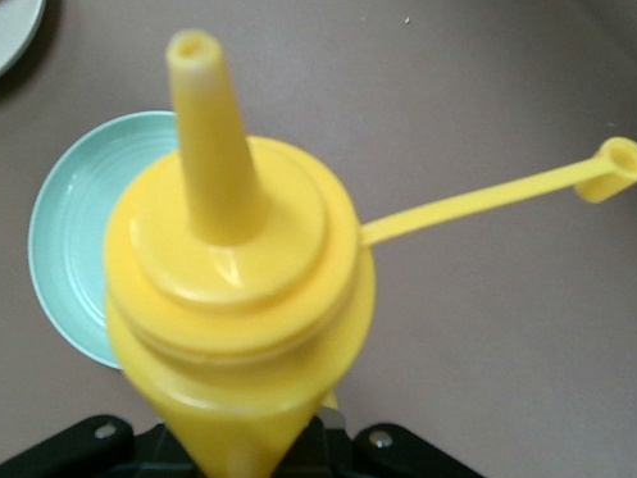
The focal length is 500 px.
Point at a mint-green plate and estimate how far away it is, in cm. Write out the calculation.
Pixel: (81, 191)
Opposite edges: (63, 336), (120, 117)
Apparent span = √((120 - 63)² + (336 - 117)²) = 226 px
True span ≈ 17.3 cm
Depth = focal length · true span / apparent span = 500 · 17.3 / 226 = 38.3 cm
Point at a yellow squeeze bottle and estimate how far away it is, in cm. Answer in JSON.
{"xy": [240, 277], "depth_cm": 7.4}
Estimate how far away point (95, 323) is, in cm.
38.6
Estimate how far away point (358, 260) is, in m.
0.09
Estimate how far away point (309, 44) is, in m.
0.41
